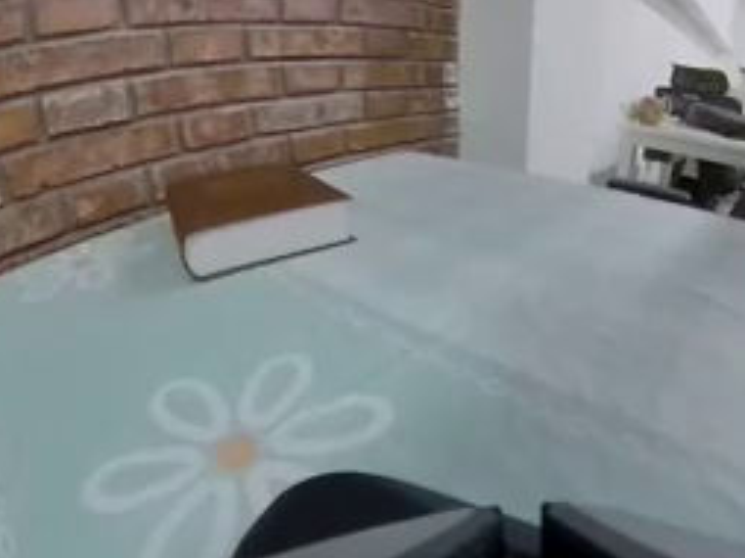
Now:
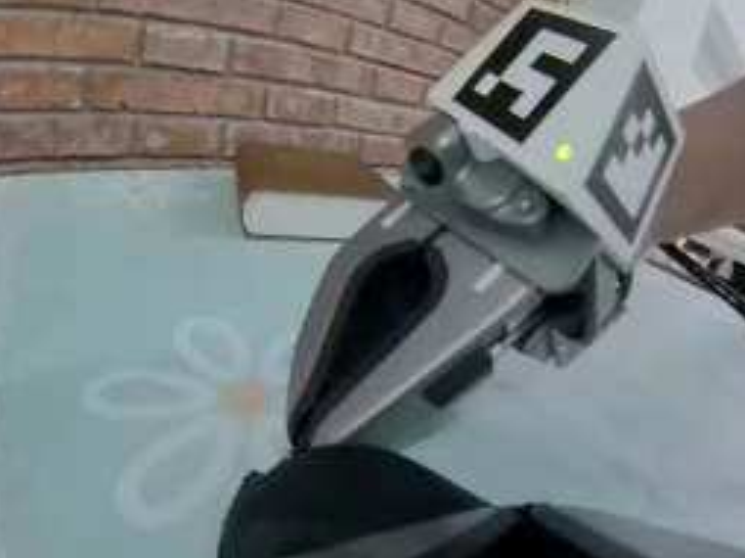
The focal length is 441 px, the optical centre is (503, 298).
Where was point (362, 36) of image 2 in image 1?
[258, 37]
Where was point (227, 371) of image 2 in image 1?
[210, 429]
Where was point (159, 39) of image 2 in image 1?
[58, 108]
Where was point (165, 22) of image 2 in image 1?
[58, 89]
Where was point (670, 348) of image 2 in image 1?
[642, 276]
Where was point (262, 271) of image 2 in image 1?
[219, 313]
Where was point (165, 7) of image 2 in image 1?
[53, 74]
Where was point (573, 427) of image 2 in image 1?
[557, 388]
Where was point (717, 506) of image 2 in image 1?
[715, 432]
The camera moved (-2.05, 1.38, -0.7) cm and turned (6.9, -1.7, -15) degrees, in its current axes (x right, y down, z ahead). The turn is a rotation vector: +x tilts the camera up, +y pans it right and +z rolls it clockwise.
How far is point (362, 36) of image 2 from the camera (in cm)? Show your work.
Match in image 1: (258, 37)
Lens distortion: too large to triangulate
Depth ≈ 62.2 cm
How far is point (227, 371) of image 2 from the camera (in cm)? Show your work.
Match in image 1: (210, 429)
Lens distortion: too large to triangulate
Depth ≈ 20.6 cm
